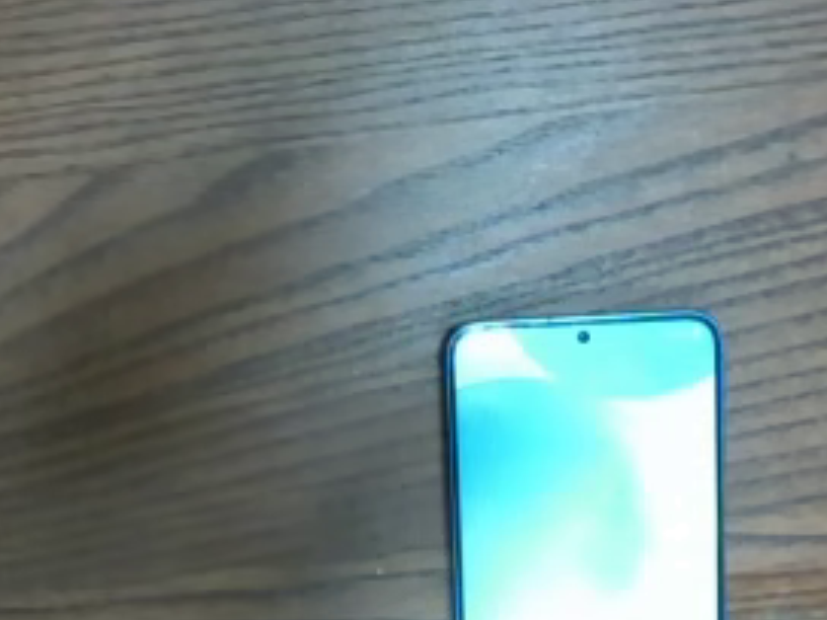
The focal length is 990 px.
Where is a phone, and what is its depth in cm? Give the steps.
Location: (585, 393)
Endpoints: (456, 591), (721, 581)
Span in the image = √((721 - 456)² + (591 - 581)²) = 265 px
Physical span ≈ 7.4 cm
Distance = focal length × physical span / span in the image = 990 × 7.4 / 265 = 27.6 cm
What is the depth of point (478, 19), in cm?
27.1
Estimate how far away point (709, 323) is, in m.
0.269
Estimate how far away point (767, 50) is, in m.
0.269
